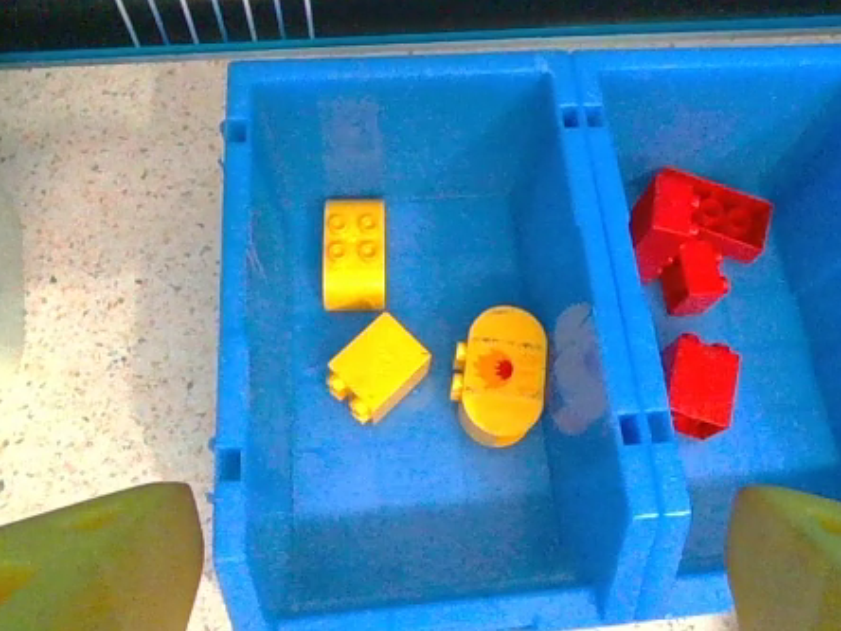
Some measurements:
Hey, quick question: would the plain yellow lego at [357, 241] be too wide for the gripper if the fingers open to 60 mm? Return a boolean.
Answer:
False
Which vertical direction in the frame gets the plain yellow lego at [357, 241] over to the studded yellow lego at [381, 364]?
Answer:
Down
